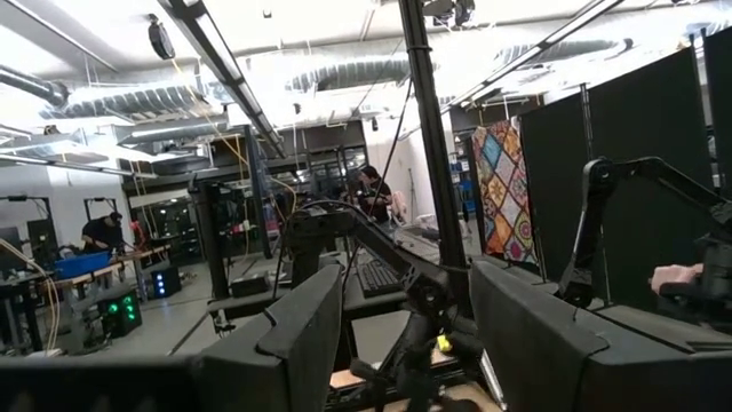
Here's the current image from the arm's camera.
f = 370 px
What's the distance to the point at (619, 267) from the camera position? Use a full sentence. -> From the lens, the point at (619, 267) is about 2.830 m away.
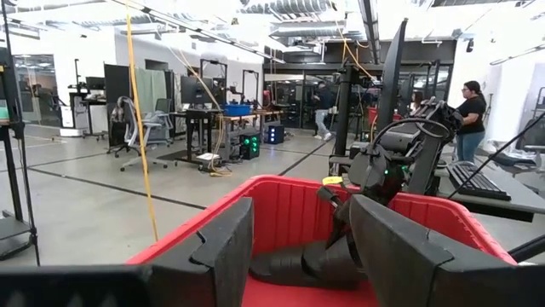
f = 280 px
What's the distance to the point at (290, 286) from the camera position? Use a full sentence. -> From the lens, the point at (290, 286) is about 0.557 m away.
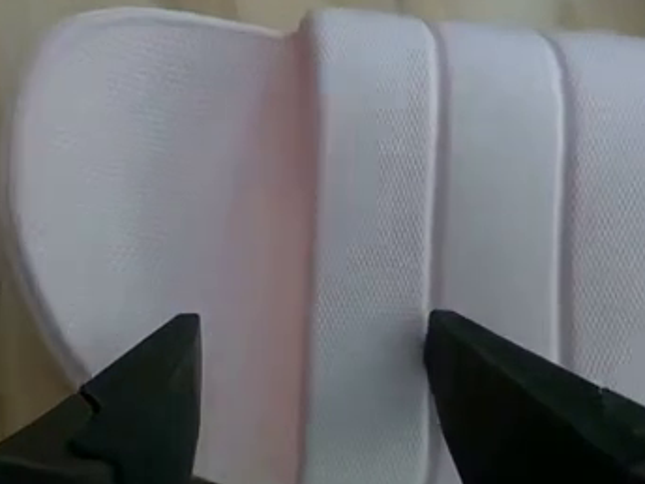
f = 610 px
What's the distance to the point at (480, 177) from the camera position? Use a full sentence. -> From the lens, the point at (480, 177) is about 0.117 m away.
